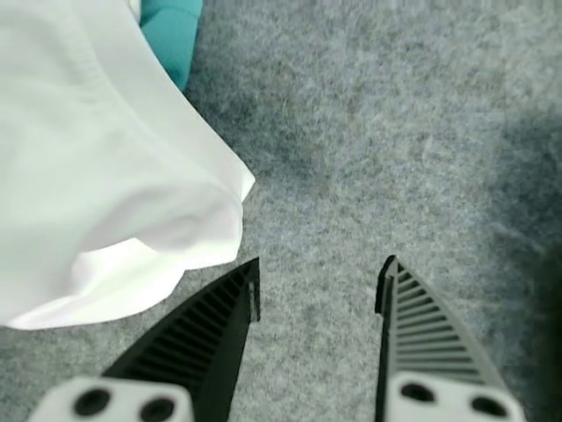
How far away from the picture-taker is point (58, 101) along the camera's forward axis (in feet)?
0.339

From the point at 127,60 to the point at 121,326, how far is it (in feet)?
0.338

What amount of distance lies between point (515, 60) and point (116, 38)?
0.127 m

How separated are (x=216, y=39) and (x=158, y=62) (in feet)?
0.090

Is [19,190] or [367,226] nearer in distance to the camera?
[19,190]

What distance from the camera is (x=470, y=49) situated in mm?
134

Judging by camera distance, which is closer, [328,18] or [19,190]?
[19,190]

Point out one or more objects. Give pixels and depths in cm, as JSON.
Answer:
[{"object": "teal shirt", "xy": [171, 25], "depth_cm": 12.3}, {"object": "white shirt", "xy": [97, 167], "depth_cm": 10.3}]

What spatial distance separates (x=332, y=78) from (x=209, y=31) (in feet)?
0.144

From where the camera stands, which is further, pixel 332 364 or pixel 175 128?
pixel 332 364

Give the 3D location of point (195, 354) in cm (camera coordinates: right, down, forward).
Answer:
(-1.8, 3.4, 9.1)

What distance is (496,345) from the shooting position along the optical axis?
0.549 feet

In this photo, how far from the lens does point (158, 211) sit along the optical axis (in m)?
0.107

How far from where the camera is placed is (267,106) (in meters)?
0.139

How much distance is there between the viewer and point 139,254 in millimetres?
114

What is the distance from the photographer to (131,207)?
10.5 cm

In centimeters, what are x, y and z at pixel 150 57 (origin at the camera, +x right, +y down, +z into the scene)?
(-3.5, -4.2, 11.4)

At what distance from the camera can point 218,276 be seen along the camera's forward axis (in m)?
0.156
